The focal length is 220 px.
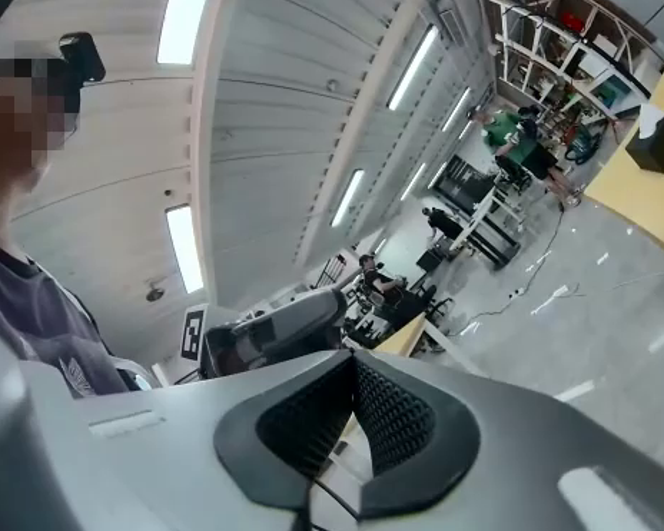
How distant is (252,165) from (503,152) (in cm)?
277.0

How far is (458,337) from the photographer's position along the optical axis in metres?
2.357

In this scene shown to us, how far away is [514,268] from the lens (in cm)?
217.2

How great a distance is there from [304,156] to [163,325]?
3.087m

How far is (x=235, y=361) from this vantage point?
0.188 metres

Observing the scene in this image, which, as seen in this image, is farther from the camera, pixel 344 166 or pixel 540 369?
pixel 344 166

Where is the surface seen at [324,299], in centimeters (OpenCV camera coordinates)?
(-0.7, 2.8, 17.7)

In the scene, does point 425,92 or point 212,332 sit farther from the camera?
point 425,92

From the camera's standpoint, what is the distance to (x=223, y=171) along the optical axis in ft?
6.188

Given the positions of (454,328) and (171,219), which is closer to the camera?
(171,219)

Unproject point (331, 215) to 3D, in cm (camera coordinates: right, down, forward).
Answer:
(-2.1, -89.3, 380.1)

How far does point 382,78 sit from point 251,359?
2.961 m

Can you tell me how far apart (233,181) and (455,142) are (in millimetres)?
5215

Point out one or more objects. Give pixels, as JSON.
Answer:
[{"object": "box", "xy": [663, 142]}]

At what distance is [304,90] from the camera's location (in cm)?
174.9

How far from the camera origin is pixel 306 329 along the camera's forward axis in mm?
176

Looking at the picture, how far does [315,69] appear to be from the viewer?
161.2cm

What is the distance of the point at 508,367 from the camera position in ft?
3.944
